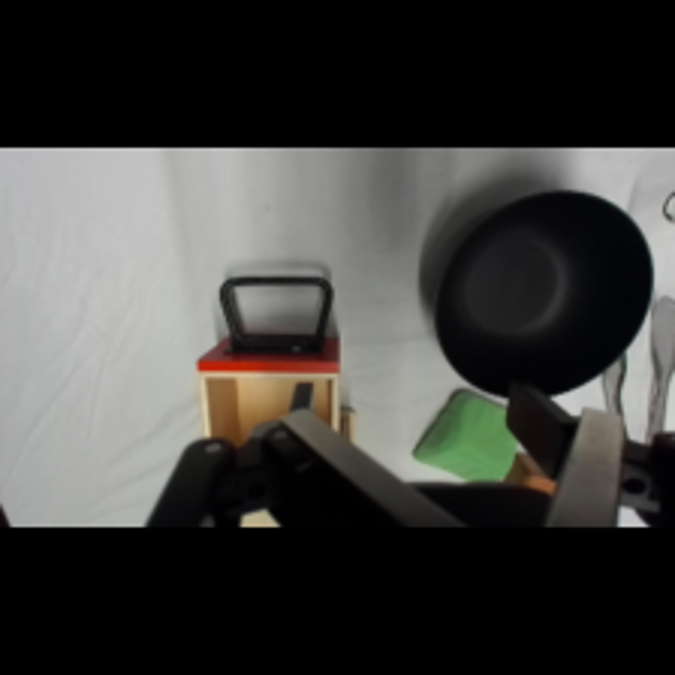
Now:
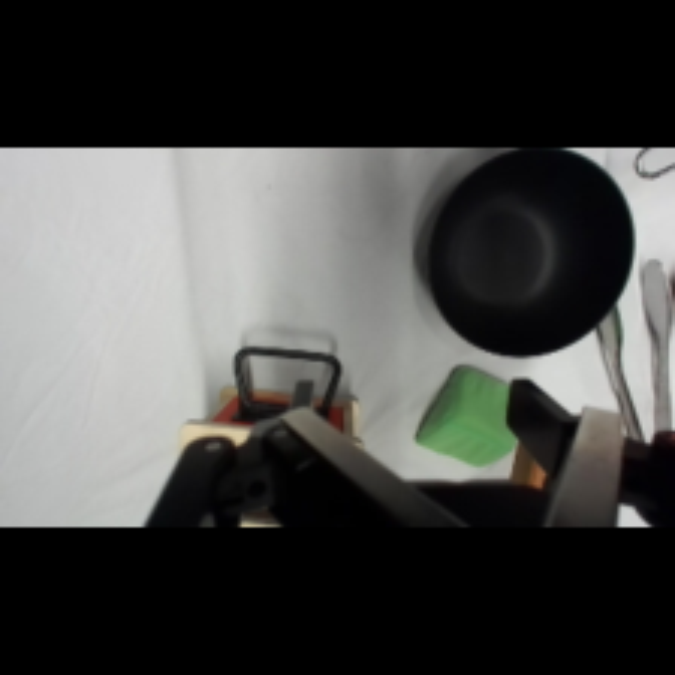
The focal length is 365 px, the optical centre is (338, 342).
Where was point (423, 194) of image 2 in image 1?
[435, 218]
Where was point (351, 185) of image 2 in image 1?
[357, 206]
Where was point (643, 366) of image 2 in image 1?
[641, 394]
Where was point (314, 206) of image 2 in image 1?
[318, 228]
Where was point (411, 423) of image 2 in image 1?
[409, 439]
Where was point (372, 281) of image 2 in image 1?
[376, 307]
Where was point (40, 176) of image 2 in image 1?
[18, 188]
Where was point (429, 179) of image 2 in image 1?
[442, 202]
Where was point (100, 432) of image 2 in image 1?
[107, 442]
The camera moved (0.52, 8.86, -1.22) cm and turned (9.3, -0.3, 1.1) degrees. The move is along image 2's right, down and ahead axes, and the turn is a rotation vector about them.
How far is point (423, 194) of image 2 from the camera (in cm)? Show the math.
Same point in image 1: (435, 218)
Lens distortion: small
Corrected for the turn = (435, 218) rotated by (-9.3, 0.3, -1.1) degrees = (431, 279)
Parallax in y = 279 - 194 = 85 px
Pixels from centre = 279 - 342 = -63 px
Depth = (focal length · move down - pixels from centre · move ahead) / parallax = (365 · 8.86 - (-63) · (-1.22)) / 85 = (3233.9 - 76.86) / 85 = 3157.04 / 85 = 37.1 cm
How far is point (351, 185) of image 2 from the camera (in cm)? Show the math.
Same point in image 1: (357, 206)
Lens distortion: small
Corrected for the turn = (357, 206) rotated by (-9.3, 0.3, -1.1) degrees = (356, 270)
Parallax in y = 270 - 185 = 85 px
Pixels from centre = 270 - 342 = -72 px
Depth = (focal length · move down - pixels from centre · move ahead) / parallax = (365 · 8.86 - (-72) · (-1.22)) / 85 = (3233.9 - 87.84) / 85 = 3146.06 / 85 = 37.0 cm
